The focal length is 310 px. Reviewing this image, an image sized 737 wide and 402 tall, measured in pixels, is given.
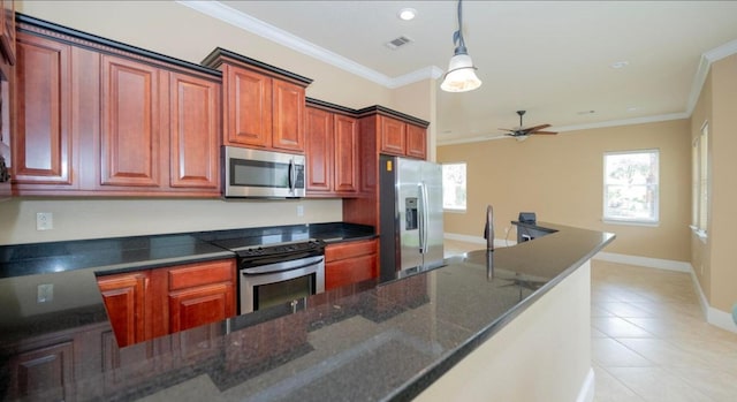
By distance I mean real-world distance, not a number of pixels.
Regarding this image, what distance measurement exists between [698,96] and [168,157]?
260 inches

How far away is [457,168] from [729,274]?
579cm

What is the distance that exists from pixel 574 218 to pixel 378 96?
17.2 ft

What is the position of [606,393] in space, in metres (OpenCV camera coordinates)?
(1.69, 1.37, 2.18)

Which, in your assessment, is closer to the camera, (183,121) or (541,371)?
(541,371)

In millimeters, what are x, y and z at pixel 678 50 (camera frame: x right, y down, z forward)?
(3319, -1613, 3268)

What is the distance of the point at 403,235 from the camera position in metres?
3.27

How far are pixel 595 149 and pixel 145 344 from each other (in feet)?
25.4

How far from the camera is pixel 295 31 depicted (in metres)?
3.07

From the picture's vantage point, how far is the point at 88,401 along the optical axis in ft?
1.47

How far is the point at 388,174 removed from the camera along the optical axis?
3260mm

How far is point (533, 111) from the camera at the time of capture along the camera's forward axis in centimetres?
555

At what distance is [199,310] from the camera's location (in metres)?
2.03

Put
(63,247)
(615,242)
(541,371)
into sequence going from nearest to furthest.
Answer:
(541,371)
(63,247)
(615,242)

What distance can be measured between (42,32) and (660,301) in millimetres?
6425

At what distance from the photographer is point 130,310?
5.80 feet

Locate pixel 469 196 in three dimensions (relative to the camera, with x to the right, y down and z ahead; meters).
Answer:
(2.71, -0.12, 8.21)

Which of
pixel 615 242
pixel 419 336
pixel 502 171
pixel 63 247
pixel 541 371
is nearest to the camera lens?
pixel 419 336

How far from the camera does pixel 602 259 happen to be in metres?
6.28

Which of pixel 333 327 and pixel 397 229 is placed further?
pixel 397 229

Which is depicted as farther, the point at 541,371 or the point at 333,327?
the point at 541,371

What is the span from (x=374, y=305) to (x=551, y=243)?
1.50 m

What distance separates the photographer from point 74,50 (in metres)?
1.85
